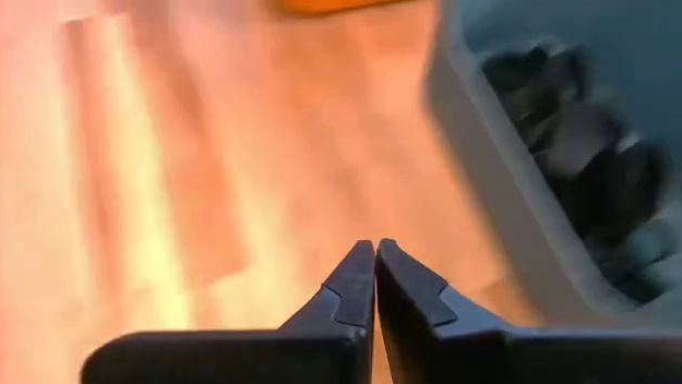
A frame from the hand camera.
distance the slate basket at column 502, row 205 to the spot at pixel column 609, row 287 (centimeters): 9
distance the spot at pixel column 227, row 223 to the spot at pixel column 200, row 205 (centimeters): 2
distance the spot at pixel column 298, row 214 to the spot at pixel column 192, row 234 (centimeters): 7
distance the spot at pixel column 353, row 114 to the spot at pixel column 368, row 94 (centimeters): 2
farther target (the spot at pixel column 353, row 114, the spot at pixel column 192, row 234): spot at pixel column 353, row 114
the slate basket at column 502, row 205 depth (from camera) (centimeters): 21
